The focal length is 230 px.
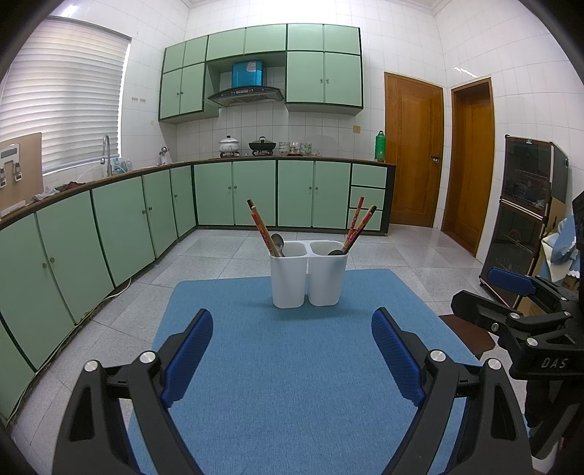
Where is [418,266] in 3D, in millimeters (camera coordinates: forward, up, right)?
(1678, -155, 1074)

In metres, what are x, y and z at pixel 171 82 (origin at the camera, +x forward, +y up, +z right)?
(1.803, 1.942, -1.419)

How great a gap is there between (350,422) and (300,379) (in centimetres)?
10.1

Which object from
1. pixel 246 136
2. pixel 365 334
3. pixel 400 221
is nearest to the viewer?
pixel 365 334

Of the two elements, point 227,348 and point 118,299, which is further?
point 118,299

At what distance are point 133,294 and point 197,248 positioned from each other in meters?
0.81

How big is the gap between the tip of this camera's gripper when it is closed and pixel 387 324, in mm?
58

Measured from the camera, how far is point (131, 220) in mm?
1291

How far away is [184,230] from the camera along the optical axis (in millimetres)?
2117

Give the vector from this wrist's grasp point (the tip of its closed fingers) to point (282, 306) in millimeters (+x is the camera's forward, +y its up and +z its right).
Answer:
(317, -84, -18)

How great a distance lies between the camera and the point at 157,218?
160.3 centimetres

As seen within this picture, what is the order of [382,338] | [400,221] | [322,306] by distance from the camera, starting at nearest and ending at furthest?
[382,338] → [322,306] → [400,221]

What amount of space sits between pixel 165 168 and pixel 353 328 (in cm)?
194.6

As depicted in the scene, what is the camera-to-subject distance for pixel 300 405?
0.822 feet

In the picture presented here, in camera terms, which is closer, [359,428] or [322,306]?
[359,428]

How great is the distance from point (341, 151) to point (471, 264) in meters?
1.94

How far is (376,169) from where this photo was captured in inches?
78.97

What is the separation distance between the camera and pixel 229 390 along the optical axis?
266 mm

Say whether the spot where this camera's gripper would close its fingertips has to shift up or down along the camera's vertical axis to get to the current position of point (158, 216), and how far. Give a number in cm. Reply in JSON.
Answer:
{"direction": "up", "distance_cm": 30.1}

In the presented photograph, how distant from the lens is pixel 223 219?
7.760 feet

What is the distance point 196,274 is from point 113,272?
631 millimetres

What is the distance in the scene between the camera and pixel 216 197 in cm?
226.9

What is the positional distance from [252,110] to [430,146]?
232.6cm

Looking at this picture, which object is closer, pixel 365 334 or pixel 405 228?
pixel 365 334

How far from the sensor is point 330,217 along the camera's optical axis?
2.26m

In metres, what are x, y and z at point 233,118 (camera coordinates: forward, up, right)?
(2.379, 1.600, -0.728)

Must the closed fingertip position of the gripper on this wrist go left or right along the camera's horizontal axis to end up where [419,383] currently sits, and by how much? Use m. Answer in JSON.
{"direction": "right", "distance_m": 0.048}
